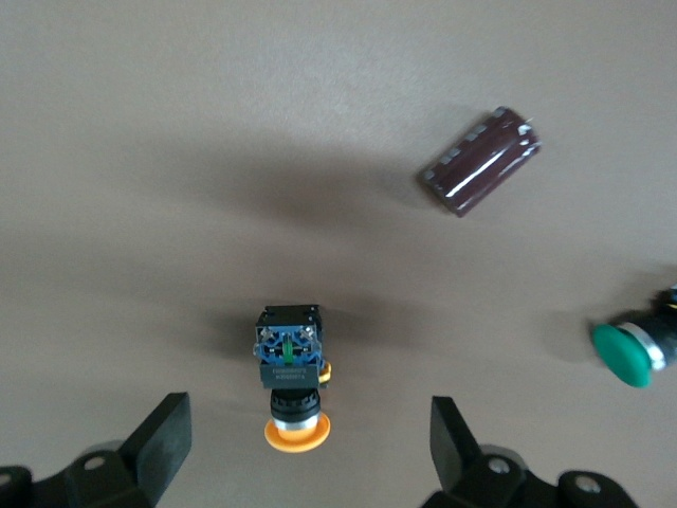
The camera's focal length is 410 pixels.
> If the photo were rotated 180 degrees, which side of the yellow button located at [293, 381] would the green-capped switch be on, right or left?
Left.
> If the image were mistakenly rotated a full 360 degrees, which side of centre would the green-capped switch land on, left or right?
Right.
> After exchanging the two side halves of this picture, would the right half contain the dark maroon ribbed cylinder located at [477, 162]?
No.
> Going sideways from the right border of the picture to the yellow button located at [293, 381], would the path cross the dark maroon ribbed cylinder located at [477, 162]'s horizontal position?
Yes.
